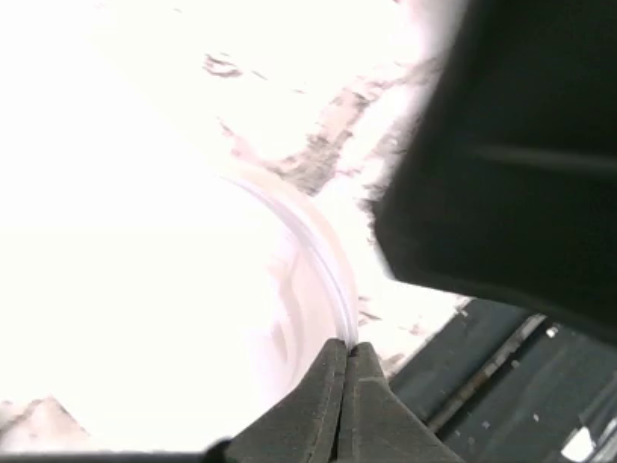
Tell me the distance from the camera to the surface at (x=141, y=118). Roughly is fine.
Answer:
~0.20 m
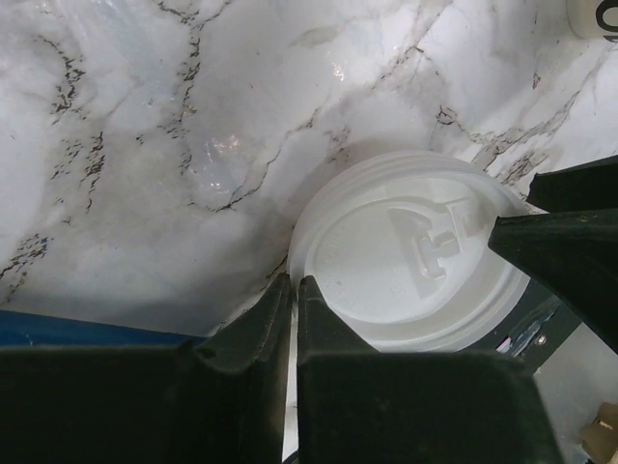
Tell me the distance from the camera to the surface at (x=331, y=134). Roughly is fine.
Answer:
~0.15 m
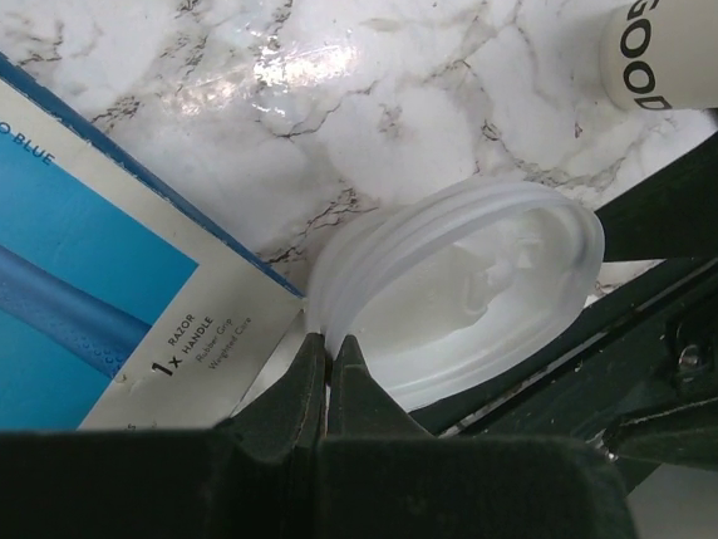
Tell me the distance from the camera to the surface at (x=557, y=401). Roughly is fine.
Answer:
~0.31 m
